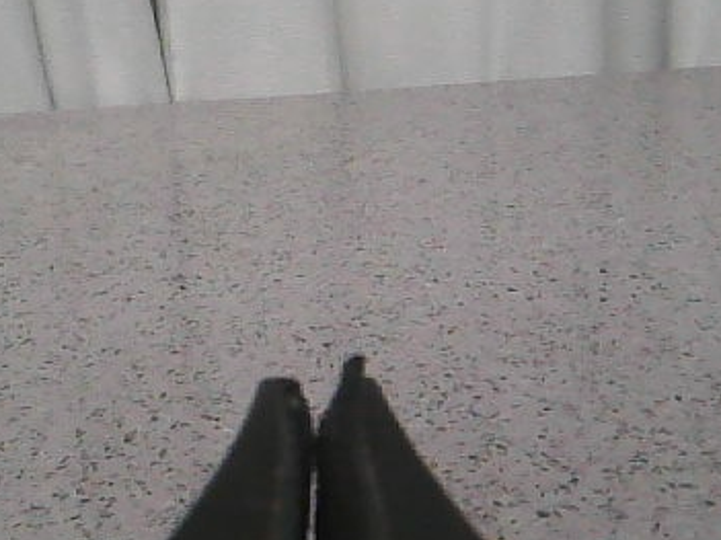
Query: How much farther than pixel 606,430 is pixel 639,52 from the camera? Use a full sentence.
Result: Seen from the camera, pixel 639,52 lies further off than pixel 606,430 by about 33.3 centimeters.
